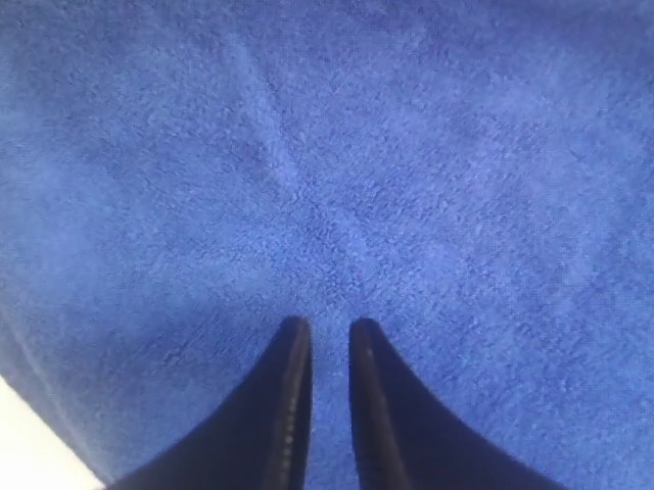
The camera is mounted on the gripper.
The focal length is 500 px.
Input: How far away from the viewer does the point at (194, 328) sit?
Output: 14.0cm
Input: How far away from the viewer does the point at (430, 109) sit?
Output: 13.0cm
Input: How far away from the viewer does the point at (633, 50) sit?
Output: 12.1cm
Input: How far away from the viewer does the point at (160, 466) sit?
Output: 6.3cm
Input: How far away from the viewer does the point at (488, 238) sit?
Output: 13.3cm
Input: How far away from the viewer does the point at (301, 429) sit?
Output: 10.2cm
